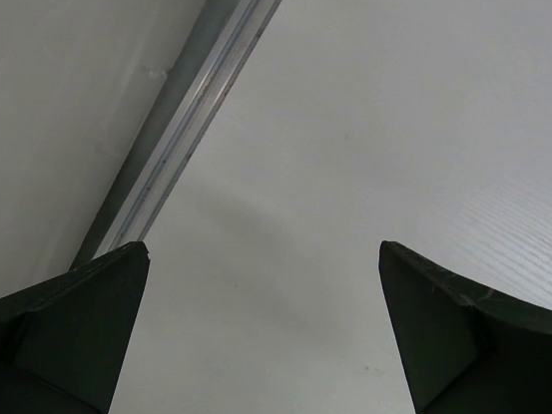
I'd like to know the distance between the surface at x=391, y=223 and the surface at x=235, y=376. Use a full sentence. A string stretched from the surface at x=391, y=223 to the surface at x=235, y=376 would measure 16.2 cm.
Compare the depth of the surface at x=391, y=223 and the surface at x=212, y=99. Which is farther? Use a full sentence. Depth comparison of the surface at x=391, y=223 and the surface at x=212, y=99: the farther is the surface at x=212, y=99.
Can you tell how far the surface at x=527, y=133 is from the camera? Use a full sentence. The distance between the camera and the surface at x=527, y=133 comes out to 25.9 cm.
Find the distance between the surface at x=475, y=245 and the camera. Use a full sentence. The surface at x=475, y=245 appears at a camera distance of 26.0 cm.
